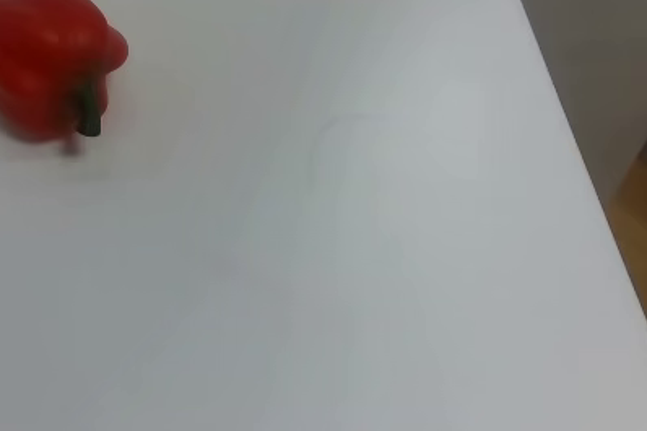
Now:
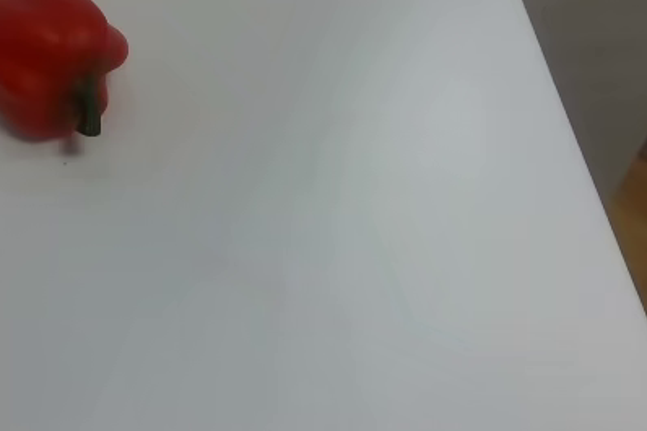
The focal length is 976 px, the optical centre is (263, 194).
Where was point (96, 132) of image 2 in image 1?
[96, 132]
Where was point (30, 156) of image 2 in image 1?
[30, 157]
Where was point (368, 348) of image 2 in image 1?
[367, 348]
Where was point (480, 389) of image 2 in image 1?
[478, 389]
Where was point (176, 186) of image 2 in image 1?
[176, 186]
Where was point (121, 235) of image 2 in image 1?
[121, 235]
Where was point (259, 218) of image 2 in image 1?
[258, 219]
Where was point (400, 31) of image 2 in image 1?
[399, 33]
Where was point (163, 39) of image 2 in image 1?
[163, 41]
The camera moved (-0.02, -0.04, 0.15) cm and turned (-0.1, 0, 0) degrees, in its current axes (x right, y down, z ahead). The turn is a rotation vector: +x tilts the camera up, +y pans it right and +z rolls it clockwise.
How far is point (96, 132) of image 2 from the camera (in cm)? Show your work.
Match in image 1: (96, 132)
Lens distortion: small
Corrected for the turn = (96, 132) rotated by (0.1, 0, 0) degrees = (96, 130)
Parallax in y = 130 - 132 = -2 px, too small to triangulate
Estimated depth ≈ 40.5 cm
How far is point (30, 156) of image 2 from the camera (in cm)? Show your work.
Match in image 1: (30, 157)
Lens distortion: small
Corrected for the turn = (30, 157) rotated by (0.1, 0, 0) degrees = (30, 155)
Parallax in y = 155 - 156 = -1 px, too small to triangulate
Estimated depth ≈ 42.6 cm
